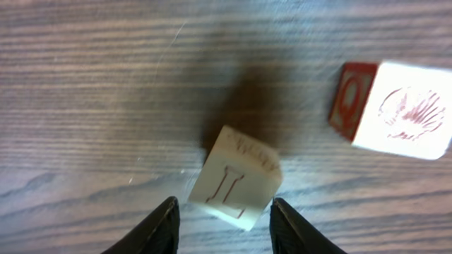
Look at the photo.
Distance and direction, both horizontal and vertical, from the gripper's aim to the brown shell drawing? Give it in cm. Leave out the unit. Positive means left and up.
-6.3, +4.5
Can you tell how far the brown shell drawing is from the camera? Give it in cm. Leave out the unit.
7.6
